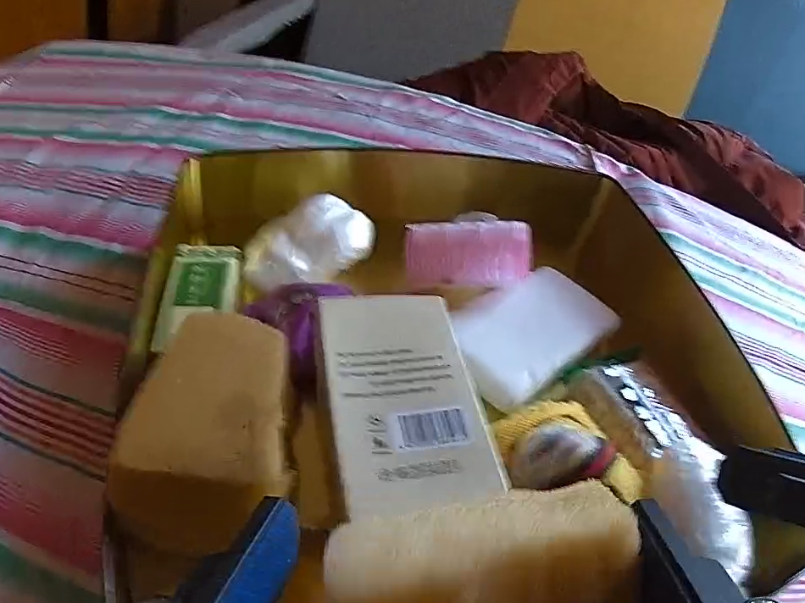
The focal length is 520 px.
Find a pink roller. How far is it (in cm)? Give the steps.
Pixel: (469, 253)
Opposite edges: (405, 252), (532, 252)
Size in pixels = 532 - 405 = 127 px
True size ≈ 6.9 cm
Distance = focal length * true size / size in pixels = 520 * 6.9 / 127 = 28.3 cm
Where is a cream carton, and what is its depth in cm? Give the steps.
Pixel: (406, 406)
Opposite edges: (328, 414), (474, 385)
Size in pixels = sqrt((474 - 328)^2 + (414 - 385)^2) = 149 px
True size ≈ 5.2 cm
Distance = focal length * true size / size in pixels = 520 * 5.2 / 149 = 18.1 cm
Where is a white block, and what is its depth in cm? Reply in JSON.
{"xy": [529, 334], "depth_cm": 26.0}
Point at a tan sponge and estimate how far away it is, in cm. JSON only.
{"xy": [486, 600], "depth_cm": 9.7}
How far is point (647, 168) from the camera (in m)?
0.56
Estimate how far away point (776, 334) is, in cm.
37.7
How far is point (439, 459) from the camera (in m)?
0.16
